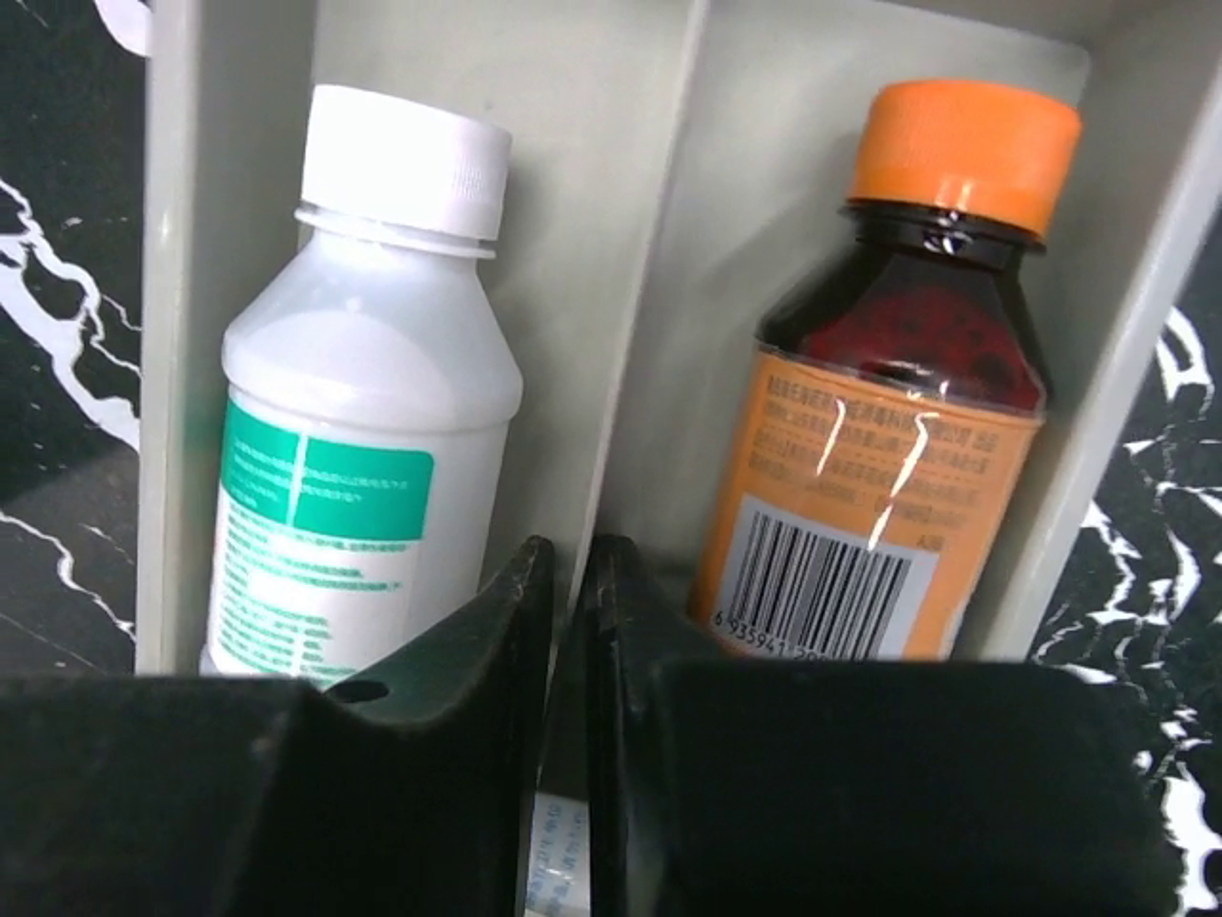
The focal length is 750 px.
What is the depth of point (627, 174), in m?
0.133
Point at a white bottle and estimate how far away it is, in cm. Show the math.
Position in the image: (375, 381)
Edge pixels: (229, 378), (520, 399)
Apparent size = √((520 - 229)² + (399 - 378)²) = 292 px
Real size ≈ 4.1 cm
Distance = focal length × real size / apparent size = 750 × 4.1 / 292 = 10.5 cm
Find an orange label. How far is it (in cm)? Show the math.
Position in the image: (867, 488)
Edge pixels: (723, 489), (984, 561)
Apparent size = √((984 - 723)² + (561 - 489)²) = 271 px
Real size ≈ 3.9 cm
Distance = focal length × real size / apparent size = 750 × 3.9 / 271 = 10.8 cm
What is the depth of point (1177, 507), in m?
0.144
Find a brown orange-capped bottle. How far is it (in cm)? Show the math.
Position in the image: (892, 415)
Edge pixels: (758, 338), (1041, 410)
Apparent size = √((1041 - 758)² + (410 - 338)²) = 292 px
Real size ≈ 4.0 cm
Distance = focal length × real size / apparent size = 750 × 4.0 / 292 = 10.3 cm
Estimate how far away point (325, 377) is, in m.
0.100
